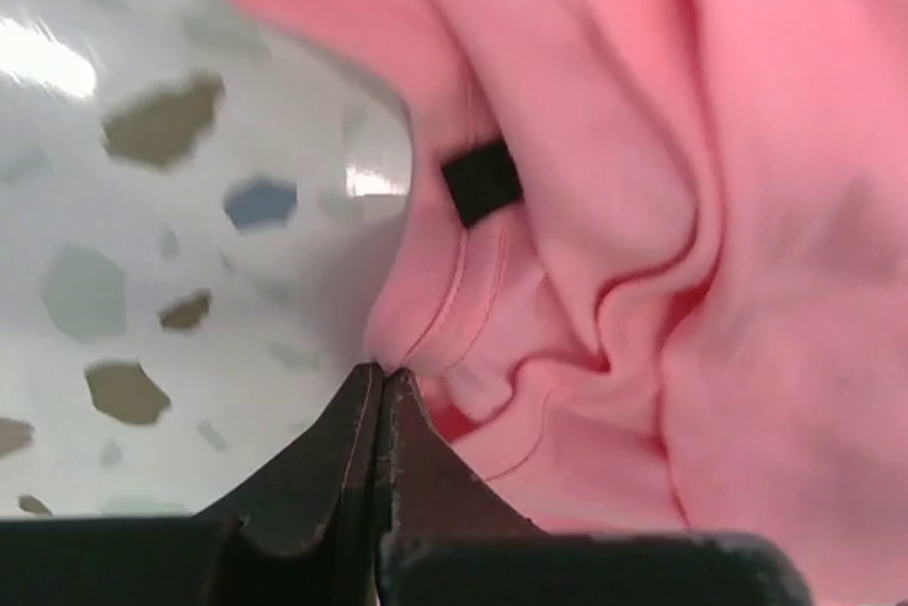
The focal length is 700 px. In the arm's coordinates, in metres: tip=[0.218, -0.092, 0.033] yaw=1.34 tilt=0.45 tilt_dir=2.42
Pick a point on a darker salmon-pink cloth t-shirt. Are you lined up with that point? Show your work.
Darker salmon-pink cloth t-shirt: at (713, 36)
Going straight down, the gripper lands at: (369, 339)
Offset right in the picture ~ 0.073 m
Offset up in the picture ~ 0.069 m
Picture right, in the arm's axes = (cos(yaw), sin(yaw)) = (cos(1.34), sin(1.34)) = (0.229, 0.973)
Picture up, in the arm's axes = (-sin(yaw), cos(yaw)) = (-0.973, 0.229)
Move = offset right * picture right + offset up * picture up = 0.073 * (0.229, 0.973) + 0.069 * (-0.973, 0.229) = (-0.050, 0.087) m
New position = tip + move = (0.218, -0.092) + (-0.050, 0.087) = (0.168, -0.005) m
Distance to move = sqrt((-0.050)**2 + 0.087**2) = 0.100 m
Lined up (within 0.02 m)? 0.100 >= 0.02, so no
